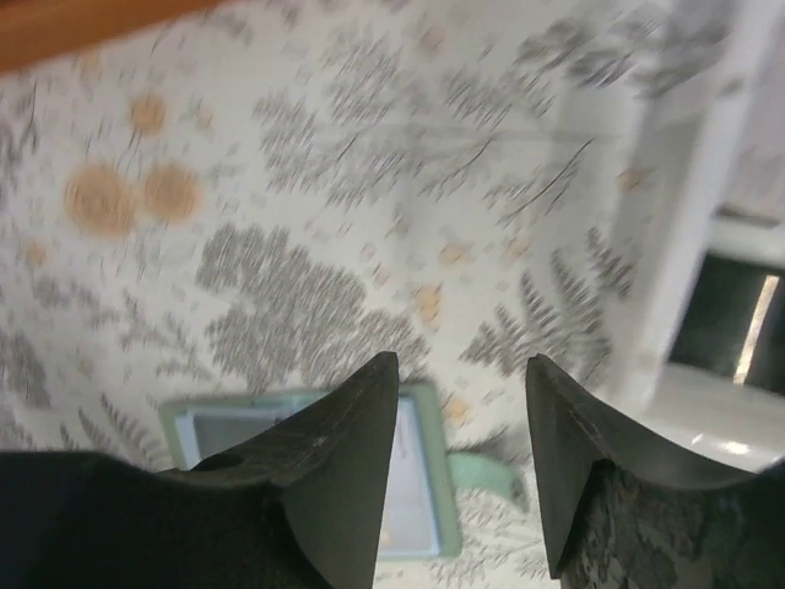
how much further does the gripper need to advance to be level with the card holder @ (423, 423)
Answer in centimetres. Roughly 4.7 cm ahead of the tips.
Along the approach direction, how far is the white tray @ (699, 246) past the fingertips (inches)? The white tray @ (699, 246) is 1.5 in ahead.
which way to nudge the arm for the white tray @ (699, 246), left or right Right, no doubt.
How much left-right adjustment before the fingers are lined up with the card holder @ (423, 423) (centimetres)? Around 2.0 cm left.
